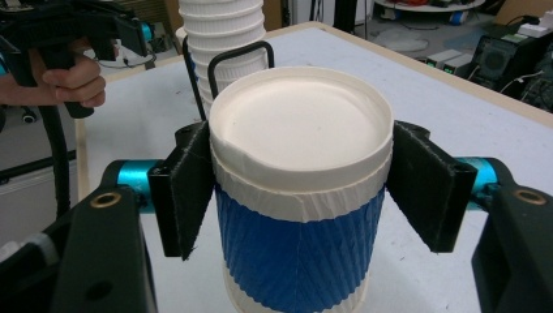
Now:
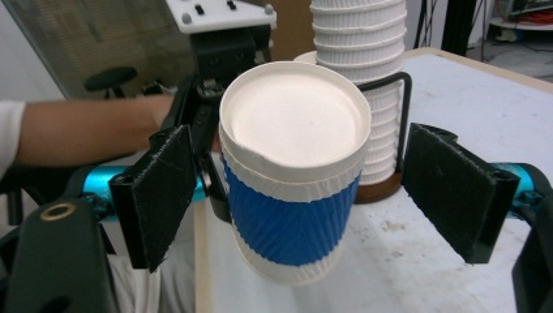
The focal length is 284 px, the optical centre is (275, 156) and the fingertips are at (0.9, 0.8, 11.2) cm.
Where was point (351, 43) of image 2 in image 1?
[210, 13]
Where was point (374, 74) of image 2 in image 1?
[236, 43]
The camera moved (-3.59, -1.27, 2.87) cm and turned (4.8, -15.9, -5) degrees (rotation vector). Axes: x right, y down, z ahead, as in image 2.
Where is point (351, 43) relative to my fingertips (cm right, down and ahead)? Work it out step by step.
Same point in image 1: (210, 13)
Lens distortion: small
Without the rotation = (210, 13) rotated by (-4.8, 15.9, 5) degrees = (302, 43)
Shift in x = 302 − 351 = -49 px
Pixels from centre = 302 − 275 = 27 px
Depth = (focal length × move right − pixels from centre × move ahead) / shift = (284 × (-3.59) − 27 × 2.87) / (-49) = (-1019.56 − 77.49) / (-49) = -1097.05 / (-49) = 22.4 cm
Right of the camera = (x − centre x) × depth / focal length = (351 − 275) × 22.4 / 284 = 6.0 cm
Down from the camera = (y − centre y) × depth / focal length = (43 − 156) × 22.4 / 284 = -8.9 cm
Offset = (right, down, depth) − fingertips = (6.0, -8.9, 22.4) − (0.9, 0.8, 11.2) = (5.1, -9.7, 11.2) cm
Would the fingertips close on that exact spot? no
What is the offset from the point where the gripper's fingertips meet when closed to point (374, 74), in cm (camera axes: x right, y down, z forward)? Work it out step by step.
Same point in image 1: (236, 43)
Lens distortion: small
Without the rotation = (236, 43) rotated by (-4.8, 15.9, 5) degrees = (324, 70)
Shift in x = 324 − 374 = -50 px
Pixels from centre = 324 − 275 = 49 px
Depth = (focal length × move right − pixels from centre × move ahead) / shift = (284 × (-3.59) − 49 × 2.87) / (-50) = (-1019.56 − 140.63) / (-50) = -1160.19 / (-50) = 23.2 cm
Right of the camera = (x − centre x) × depth / focal length = (374 − 275) × 23.2 / 284 = 8.1 cm
Down from the camera = (y − centre y) × depth / focal length = (74 − 156) × 23.2 / 284 = -6.7 cm
Offset = (right, down, depth) − fingertips = (8.1, -6.7, 23.2) − (0.9, 0.8, 11.2) = (7.2, -7.5, 12.0) cm
Would the fingertips close on that exact spot? no
